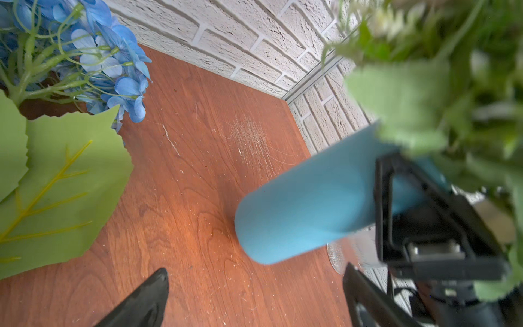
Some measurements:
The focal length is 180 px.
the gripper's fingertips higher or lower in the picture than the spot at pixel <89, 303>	higher
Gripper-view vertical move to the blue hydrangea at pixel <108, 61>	up
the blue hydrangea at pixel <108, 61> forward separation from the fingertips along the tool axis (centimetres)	16.7
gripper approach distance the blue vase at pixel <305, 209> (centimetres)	8.6
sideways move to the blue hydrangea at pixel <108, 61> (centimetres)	15.8 left
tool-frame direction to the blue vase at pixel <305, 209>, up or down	down
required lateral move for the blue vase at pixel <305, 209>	right
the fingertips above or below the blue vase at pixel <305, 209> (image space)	below
